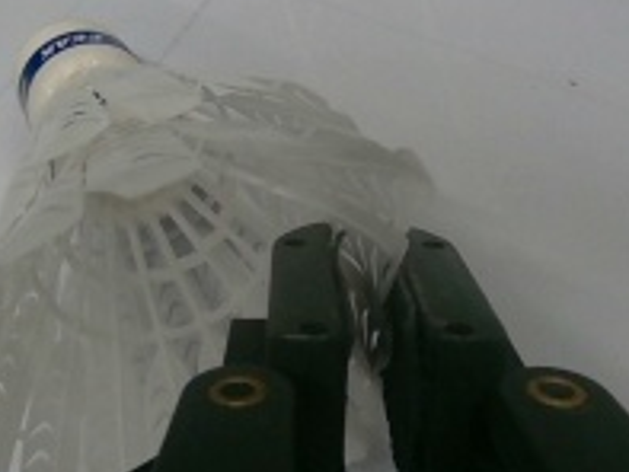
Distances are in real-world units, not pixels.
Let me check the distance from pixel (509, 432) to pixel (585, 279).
roughly 0.070 m
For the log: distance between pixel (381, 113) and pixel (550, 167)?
roughly 0.037 m
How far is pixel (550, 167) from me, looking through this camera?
Approximately 0.140 m.
